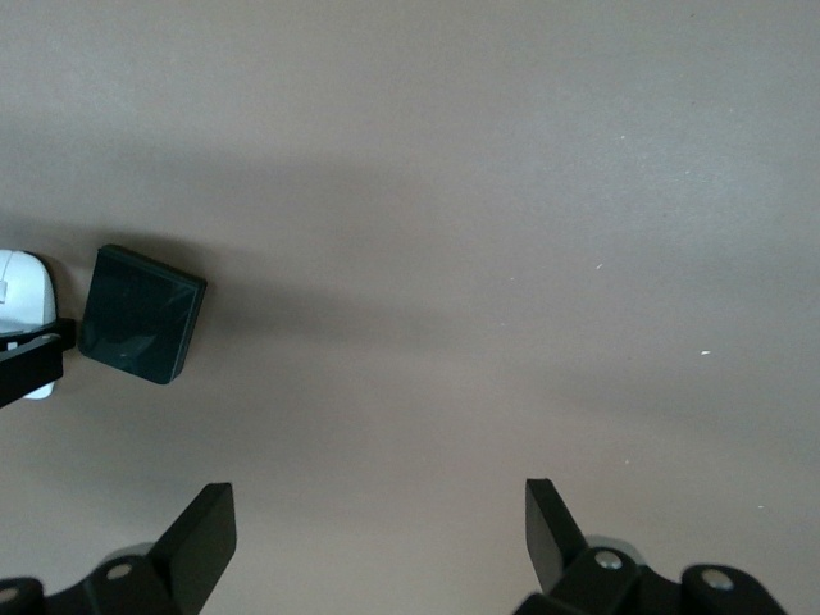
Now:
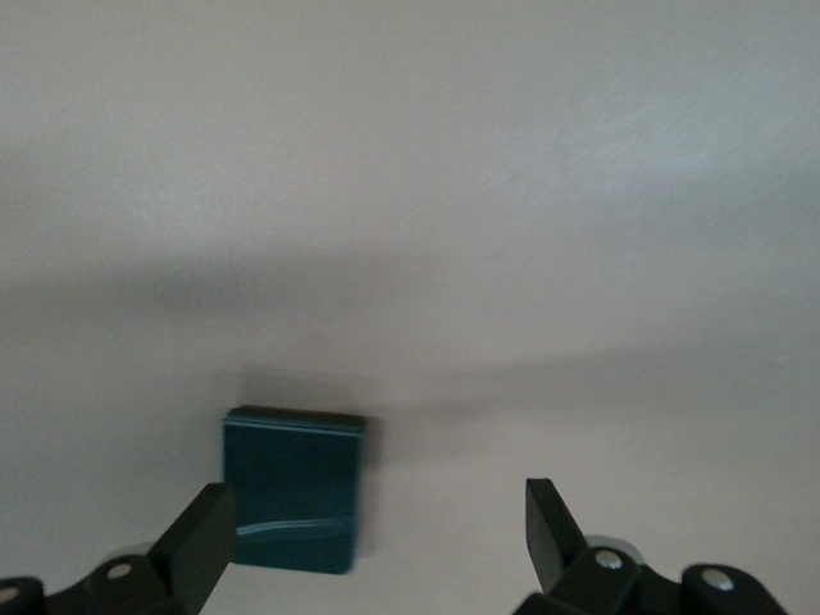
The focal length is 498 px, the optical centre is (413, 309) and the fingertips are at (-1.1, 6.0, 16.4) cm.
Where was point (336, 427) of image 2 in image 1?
[182, 279]
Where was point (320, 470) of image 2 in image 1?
[162, 306]
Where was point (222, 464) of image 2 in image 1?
[88, 280]
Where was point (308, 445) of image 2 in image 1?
[157, 285]
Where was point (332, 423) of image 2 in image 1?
[180, 276]
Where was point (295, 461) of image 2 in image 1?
[144, 294]
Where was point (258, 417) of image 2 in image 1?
[125, 255]
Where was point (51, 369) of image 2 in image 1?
out of view
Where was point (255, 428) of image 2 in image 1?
[120, 262]
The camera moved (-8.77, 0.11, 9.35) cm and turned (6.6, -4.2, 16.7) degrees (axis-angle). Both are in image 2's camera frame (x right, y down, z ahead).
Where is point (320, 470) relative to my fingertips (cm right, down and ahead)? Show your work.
In image 1: (162, 306)
Lens distortion: small
With the camera's turn undone = (162, 306) rotated by (-6.6, 4.2, -16.7) degrees = (220, 428)
Shift in x = 220 - 320 = -100 px
Pixels from centre = 220 - 413 = -193 px
Depth = (focal length * move right - pixels from centre * move ahead) / shift = (498 * (-8.77) - (-193) * 9.35) / (-100) = (-4367.46 - (-1804.55)) / (-100) = -2562.91 / (-100) = 25.6 cm
Right of the camera = (x - centre x) * depth / focal length = (320 - 413) * 25.6 / 498 = -4.8 cm
Down from the camera = (y - centre y) * depth / focal length = (470 - 309) * 25.6 / 498 = 8.3 cm
From the fingertips = (right, down, depth) - fingertips = (-4.8, 8.3, 25.6) - (-1.1, 6.0, 16.4) = (-3.7, 2.3, 9.2) cm
If I closed now, would that point be between the fingertips? no
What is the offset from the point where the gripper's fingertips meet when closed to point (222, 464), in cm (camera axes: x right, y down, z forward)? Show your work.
In image 1: (88, 280)
Lens distortion: small
With the camera's turn undone = (88, 280) rotated by (-6.6, 4.2, -16.7) degrees = (148, 423)
Shift in x = 148 - 222 = -74 px
Pixels from centre = 148 - 413 = -265 px
Depth = (focal length * move right - pixels from centre * move ahead) / shift = (498 * (-8.77) - (-265) * 9.35) / (-74) = (-4367.46 - (-2477.75)) / (-74) = -1889.71 / (-74) = 25.5 cm
Right of the camera = (x - centre x) * depth / focal length = (222 - 413) * 25.5 / 498 = -9.8 cm
Down from the camera = (y - centre y) * depth / focal length = (464 - 309) * 25.5 / 498 = 7.9 cm
From the fingertips = (right, down, depth) - fingertips = (-9.8, 7.9, 25.5) - (-1.1, 6.0, 16.4) = (-8.7, 1.9, 9.1) cm
If I closed now, would that point be between the fingertips? no
